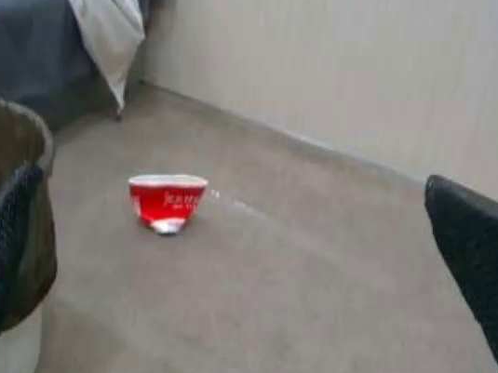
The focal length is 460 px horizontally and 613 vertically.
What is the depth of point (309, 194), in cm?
112.9
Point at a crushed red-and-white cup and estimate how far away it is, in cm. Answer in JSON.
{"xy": [166, 200], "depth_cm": 90.8}
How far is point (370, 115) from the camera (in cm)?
128.4
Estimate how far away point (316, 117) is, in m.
1.35
